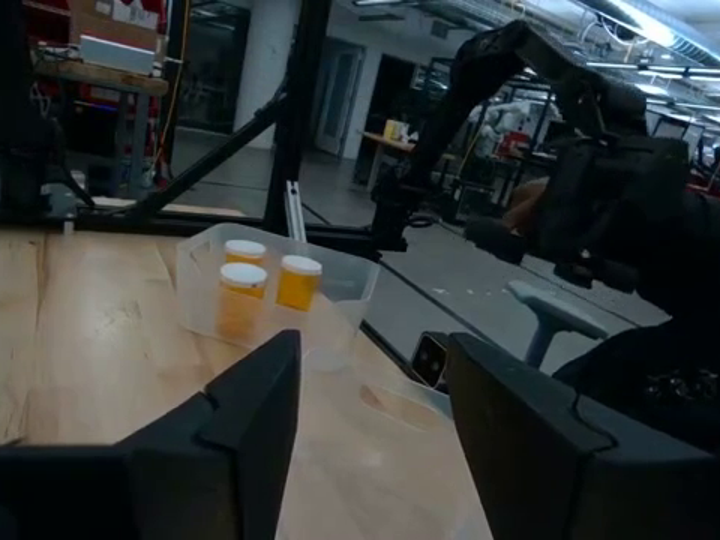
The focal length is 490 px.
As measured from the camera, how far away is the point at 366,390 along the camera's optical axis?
461 mm

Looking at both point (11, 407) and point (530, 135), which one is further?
point (530, 135)

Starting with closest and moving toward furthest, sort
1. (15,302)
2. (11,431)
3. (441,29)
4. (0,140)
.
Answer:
1. (11,431)
2. (15,302)
3. (0,140)
4. (441,29)

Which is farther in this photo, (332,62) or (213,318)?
(332,62)

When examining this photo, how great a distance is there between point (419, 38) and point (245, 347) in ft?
16.307

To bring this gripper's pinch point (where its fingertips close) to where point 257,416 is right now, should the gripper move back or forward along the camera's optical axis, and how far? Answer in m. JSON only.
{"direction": "back", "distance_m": 0.042}

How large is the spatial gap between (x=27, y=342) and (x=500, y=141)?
4.351 metres

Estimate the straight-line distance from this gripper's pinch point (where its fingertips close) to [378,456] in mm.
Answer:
294

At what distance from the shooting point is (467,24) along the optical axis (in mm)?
4777

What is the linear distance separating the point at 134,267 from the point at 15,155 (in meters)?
0.210

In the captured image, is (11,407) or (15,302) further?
(15,302)

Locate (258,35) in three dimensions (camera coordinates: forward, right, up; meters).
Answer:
(4.667, -0.984, 2.275)

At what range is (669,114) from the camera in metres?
4.760

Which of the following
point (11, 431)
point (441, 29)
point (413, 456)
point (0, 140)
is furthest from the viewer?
point (441, 29)

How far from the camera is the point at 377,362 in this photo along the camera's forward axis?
0.516 metres

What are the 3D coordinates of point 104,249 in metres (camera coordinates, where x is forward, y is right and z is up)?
(0.614, -0.332, 0.026)

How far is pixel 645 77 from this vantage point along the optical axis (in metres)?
4.810

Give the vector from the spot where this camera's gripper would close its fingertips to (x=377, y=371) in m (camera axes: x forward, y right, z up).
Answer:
(0.390, 0.012, -0.084)

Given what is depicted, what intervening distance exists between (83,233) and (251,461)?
0.688 meters

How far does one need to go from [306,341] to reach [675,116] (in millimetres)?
5487

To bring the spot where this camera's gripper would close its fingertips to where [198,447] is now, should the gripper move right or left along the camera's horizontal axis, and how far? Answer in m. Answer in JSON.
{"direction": "left", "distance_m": 0.025}

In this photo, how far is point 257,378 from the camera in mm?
79

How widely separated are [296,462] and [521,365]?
29.5 centimetres

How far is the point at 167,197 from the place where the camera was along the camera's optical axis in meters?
0.698

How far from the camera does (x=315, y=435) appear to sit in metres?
0.379

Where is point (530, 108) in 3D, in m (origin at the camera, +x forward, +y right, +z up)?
(4.274, 1.471, 1.397)

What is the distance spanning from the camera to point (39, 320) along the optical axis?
1.408ft
